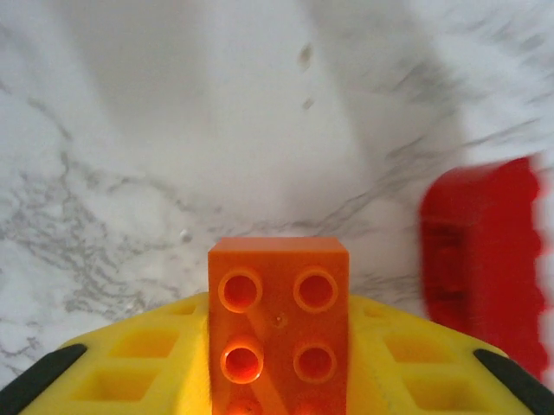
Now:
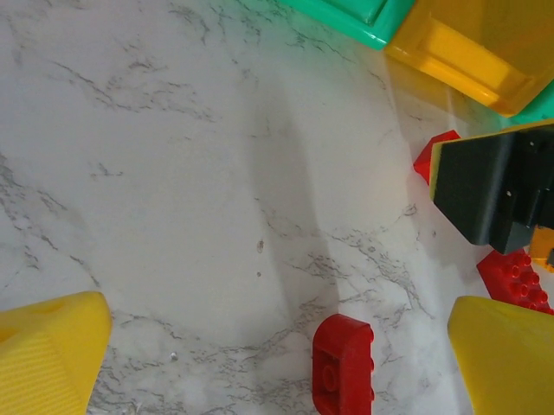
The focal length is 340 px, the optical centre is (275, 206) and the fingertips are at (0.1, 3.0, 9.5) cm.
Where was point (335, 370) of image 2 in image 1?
[462, 254]
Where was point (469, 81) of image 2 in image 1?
out of view
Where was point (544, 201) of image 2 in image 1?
out of view
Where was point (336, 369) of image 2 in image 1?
[463, 251]
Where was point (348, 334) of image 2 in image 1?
[485, 180]
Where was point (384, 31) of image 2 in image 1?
out of view
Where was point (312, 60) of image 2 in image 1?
out of view
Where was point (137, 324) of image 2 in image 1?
[128, 190]
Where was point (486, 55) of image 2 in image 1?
out of view
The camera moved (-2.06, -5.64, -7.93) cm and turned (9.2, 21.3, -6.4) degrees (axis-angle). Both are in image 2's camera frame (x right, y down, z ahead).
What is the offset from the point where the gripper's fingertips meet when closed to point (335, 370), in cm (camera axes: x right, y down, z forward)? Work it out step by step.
Same point in image 1: (462, 254)
Lens distortion: small
With the camera's turn undone = (462, 254) rotated by (-9.2, -21.3, 6.4) degrees = (315, 315)
Parallax in y = 315 − 370 = -55 px
Pixels from centre = 315 − 206 = 109 px
Depth = (focal length × move down − pixels from centre × move ahead) ÷ parallax = (340 × (-5.64) − 109 × (-7.93)) ÷ (-55) = (-1917.6 − (-864.37)) ÷ (-55) = -1053.23 ÷ (-55) = 19.1 cm
Right of the camera = (x − centre x) × depth ÷ focal length = (335 − 275) × 19.1 ÷ 340 = 3.4 cm
Down from the camera = (y − centre y) × depth ÷ focal length = (370 − 206) × 19.1 ÷ 340 = 9.2 cm
Offset = (right, down, depth) − fingertips = (3.4, 9.2, 19.1) − (0.1, 3.0, 9.5) = (3.3, 6.2, 9.6) cm
Between the fingers? no
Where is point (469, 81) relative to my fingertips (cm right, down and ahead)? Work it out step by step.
Same point in image 1: out of view, so can't triangulate
Estimated depth ≈ 23.0 cm
Right of the camera ≈ 13.3 cm
Down from the camera ≈ -8.5 cm
Offset = (right, down, depth) − fingertips = (13.3, -8.5, 23.0) − (0.1, 3.0, 9.5) = (13.2, -11.5, 13.5) cm
Between the fingers? no
